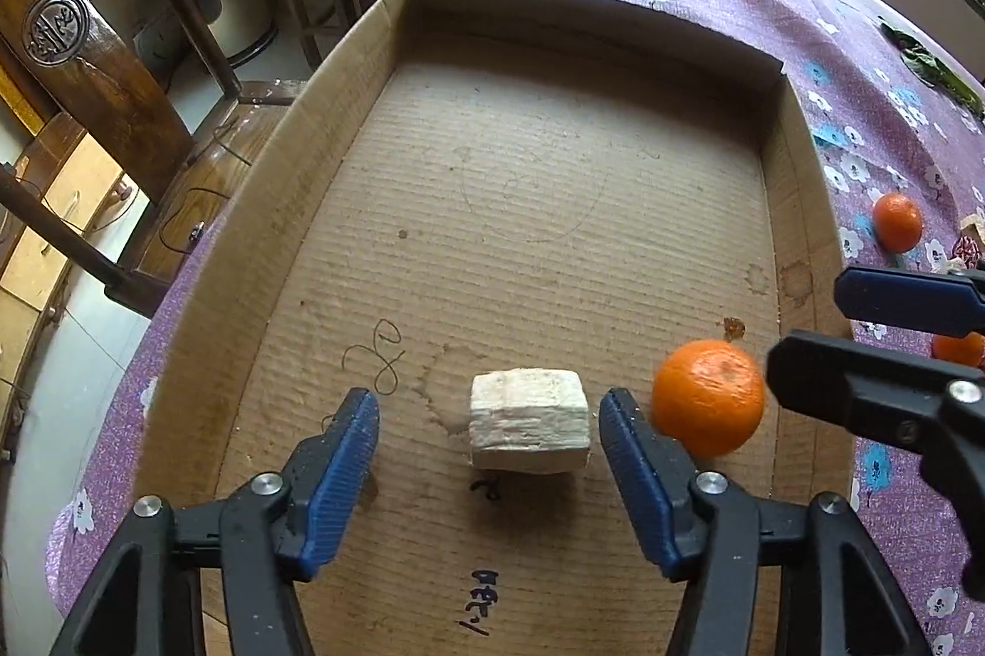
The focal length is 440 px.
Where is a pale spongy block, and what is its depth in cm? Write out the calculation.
Pixel: (530, 428)
Edges: (468, 421), (590, 421)
Size in pixels = 590 - 468 = 122 px
Actual size ≈ 3.1 cm
Depth = focal length × actual size / size in pixels = 440 × 3.1 / 122 = 11.2 cm
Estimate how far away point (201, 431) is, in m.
0.111
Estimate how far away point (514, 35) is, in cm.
20.3
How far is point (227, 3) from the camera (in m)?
1.178
